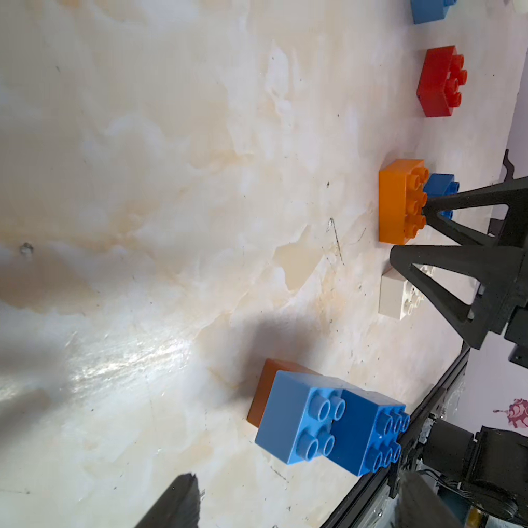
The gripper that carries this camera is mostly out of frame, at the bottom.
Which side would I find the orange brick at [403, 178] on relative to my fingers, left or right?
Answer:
right
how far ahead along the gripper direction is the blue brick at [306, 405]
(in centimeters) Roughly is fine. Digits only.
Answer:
4
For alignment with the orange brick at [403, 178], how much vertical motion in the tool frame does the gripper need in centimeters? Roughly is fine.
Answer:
5 up
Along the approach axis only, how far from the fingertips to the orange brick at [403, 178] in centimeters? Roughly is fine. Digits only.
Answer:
17
